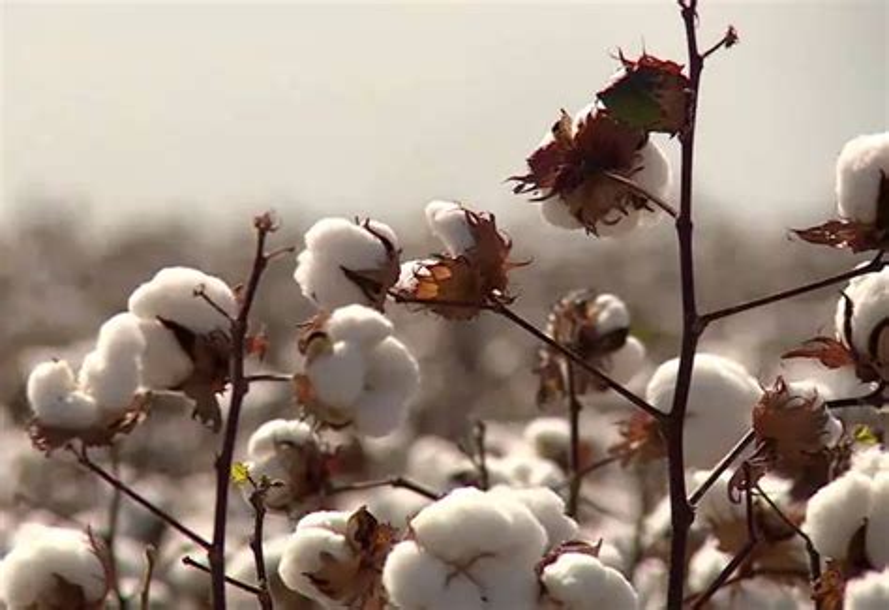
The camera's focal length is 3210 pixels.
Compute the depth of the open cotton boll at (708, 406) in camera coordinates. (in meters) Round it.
1.7

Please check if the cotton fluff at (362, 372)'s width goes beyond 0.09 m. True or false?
false

